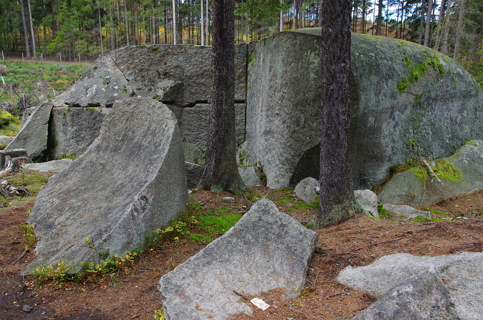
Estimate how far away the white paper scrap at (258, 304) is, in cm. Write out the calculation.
Endpoints: (252, 298), (267, 309)
Real size ≈ 14.3 cm
Size in the image = √((267 - 252)² + (309 - 298)²) = 19 px
Focal length ≈ 340 px
Distance = focal length · real size / size in the image = 340 · 14.3 / 19 = 255.9 cm
